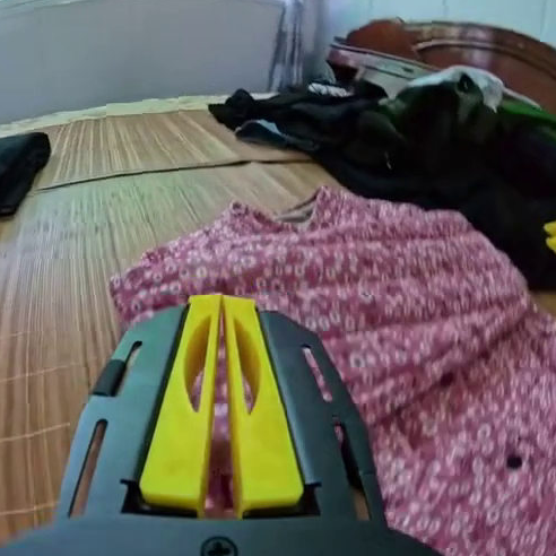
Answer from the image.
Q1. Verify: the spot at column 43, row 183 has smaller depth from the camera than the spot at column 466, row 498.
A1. No

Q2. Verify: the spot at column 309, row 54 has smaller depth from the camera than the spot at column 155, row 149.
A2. No

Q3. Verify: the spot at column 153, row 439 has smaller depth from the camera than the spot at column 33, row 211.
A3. Yes

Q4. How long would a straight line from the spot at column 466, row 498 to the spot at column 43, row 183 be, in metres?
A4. approx 0.876 metres

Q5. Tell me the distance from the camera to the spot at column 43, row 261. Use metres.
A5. 0.385 metres or so.

